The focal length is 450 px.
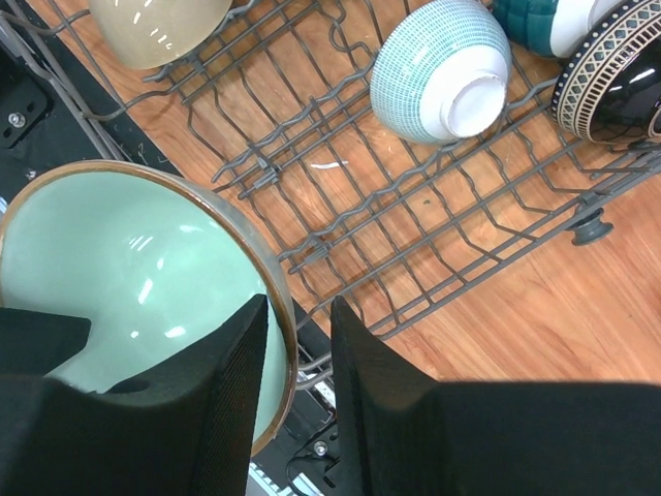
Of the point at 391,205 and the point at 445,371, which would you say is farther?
the point at 445,371

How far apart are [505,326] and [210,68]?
0.365m

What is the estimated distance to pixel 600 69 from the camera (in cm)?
30.2

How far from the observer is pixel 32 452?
3.2 cm

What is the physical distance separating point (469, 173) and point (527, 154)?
0.053 metres

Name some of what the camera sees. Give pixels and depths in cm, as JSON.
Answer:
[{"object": "teal-patterned bowl", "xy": [439, 67], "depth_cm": 30.2}, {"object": "dark bowl", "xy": [640, 67], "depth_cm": 29.1}, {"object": "rack", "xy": [418, 207], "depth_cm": 41.2}, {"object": "beige bowl", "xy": [160, 26], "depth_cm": 31.9}]

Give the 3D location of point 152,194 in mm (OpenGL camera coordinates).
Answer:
(-63, 19, -154)

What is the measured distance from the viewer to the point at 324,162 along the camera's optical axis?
40.9 centimetres

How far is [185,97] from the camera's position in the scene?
0.402 m

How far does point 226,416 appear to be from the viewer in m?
0.084

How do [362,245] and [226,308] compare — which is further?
[362,245]

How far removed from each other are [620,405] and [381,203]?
38.5cm

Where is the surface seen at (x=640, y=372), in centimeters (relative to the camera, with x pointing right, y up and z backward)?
(29.4, -11.8, -42.9)

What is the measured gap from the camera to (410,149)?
0.399m

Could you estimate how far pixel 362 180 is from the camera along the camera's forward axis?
410 mm

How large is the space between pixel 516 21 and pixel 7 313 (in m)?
0.352

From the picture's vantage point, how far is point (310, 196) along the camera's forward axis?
1.359ft

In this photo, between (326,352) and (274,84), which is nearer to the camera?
(274,84)
